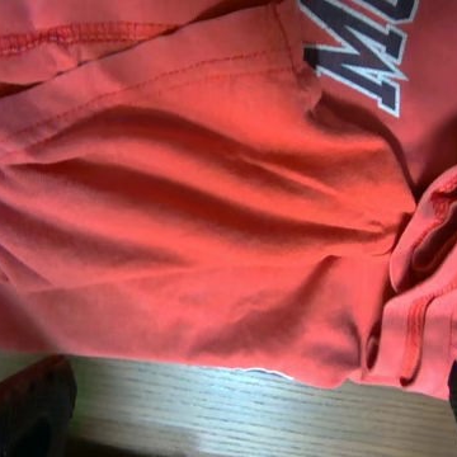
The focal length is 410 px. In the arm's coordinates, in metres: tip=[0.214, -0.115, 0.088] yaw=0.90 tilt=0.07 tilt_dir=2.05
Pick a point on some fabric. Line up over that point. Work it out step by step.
Fabric: at (135, 201)
Where the gripper would land: (255, 236)
Gap right in the image ~ -0.048 m
Gap up in the image ~ 0.015 m
Image right, in the arm's axes = (cos(yaw), sin(yaw)) = (cos(0.90), sin(0.90)) = (0.622, 0.783)
Image up, in the arm's axes = (-sin(yaw), cos(yaw)) = (-0.783, 0.622)
Move = gap right * image right + gap up * image up = -0.048 * (0.622, 0.783) + 0.015 * (-0.783, 0.622) = (-0.042, -0.028) m
Goal = tip + move = (0.214, -0.115) + (-0.042, -0.028) = (0.172, -0.143) m
Length of the move = sqrt((-0.042)**2 + (-0.028)**2) = 0.050 m
Lined up before moving (within 0.02 m)? 0.050 >= 0.02, so no
